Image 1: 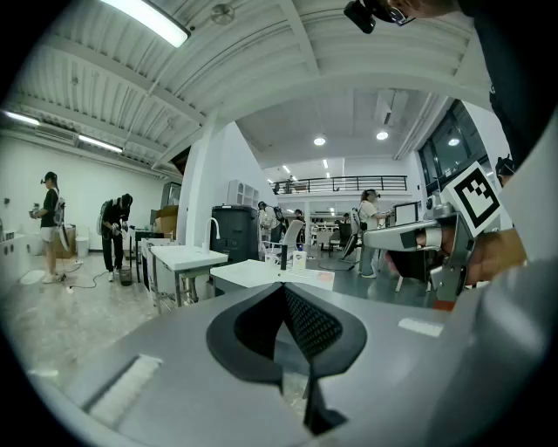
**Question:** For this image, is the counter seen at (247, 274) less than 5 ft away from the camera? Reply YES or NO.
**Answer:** YES.

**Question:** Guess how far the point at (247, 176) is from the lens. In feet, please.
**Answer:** 11.8 ft.

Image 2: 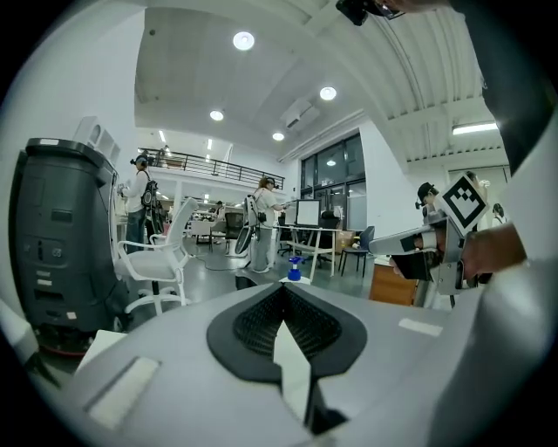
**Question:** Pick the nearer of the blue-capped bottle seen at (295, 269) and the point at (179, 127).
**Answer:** The blue-capped bottle seen at (295, 269).

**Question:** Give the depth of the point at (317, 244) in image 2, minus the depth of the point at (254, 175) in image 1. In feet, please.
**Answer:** -7.1 ft.

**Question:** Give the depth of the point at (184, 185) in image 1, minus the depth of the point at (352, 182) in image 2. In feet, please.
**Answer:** -8.3 ft.

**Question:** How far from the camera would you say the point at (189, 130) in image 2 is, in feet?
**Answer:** 14.1 ft.

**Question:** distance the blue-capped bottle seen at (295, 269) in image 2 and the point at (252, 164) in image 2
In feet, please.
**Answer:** 22.9 ft.

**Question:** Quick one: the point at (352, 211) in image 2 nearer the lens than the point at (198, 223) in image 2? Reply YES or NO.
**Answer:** NO.

